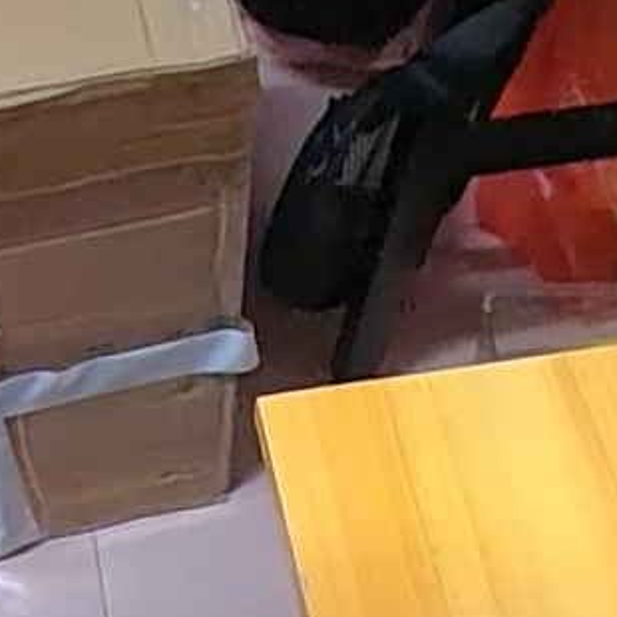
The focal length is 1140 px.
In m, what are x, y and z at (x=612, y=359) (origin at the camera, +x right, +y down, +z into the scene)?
(0.101, 0.018, 0.401)

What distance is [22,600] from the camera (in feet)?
2.835

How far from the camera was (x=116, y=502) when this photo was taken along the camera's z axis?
2.774 feet

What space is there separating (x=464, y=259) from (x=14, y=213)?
549 millimetres

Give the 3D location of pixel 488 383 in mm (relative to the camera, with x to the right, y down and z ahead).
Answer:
(59, 25, 390)

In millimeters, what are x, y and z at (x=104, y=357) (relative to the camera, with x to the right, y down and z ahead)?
(-123, 29, 672)

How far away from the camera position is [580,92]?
724 millimetres

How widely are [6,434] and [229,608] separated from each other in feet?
0.839

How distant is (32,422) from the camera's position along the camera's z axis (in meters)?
0.711

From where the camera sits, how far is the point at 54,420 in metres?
0.718

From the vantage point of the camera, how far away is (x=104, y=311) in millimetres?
630

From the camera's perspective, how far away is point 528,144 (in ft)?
2.516

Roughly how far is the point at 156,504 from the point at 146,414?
0.474ft

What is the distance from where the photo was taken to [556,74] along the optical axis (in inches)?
27.70

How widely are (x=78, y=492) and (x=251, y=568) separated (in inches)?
5.92

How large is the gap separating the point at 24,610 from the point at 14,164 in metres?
0.486

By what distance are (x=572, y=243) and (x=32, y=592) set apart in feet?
1.858

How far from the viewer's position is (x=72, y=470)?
30.99 inches
